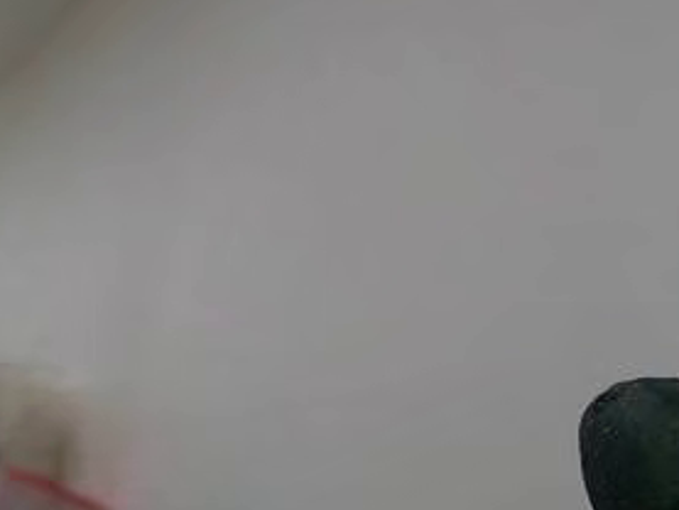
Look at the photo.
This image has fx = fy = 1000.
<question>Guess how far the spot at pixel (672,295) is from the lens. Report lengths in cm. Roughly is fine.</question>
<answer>83 cm, roughly.</answer>
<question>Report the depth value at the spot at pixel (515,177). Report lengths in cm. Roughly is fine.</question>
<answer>94 cm or so.</answer>
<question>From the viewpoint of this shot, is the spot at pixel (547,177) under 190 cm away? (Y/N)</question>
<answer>Y</answer>
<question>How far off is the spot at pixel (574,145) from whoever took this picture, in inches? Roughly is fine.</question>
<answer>It's about 36 in away.</answer>
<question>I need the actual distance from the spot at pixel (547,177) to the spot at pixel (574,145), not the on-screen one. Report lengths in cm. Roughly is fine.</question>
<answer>About 3 cm.</answer>
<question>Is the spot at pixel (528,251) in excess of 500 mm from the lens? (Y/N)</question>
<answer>Y</answer>
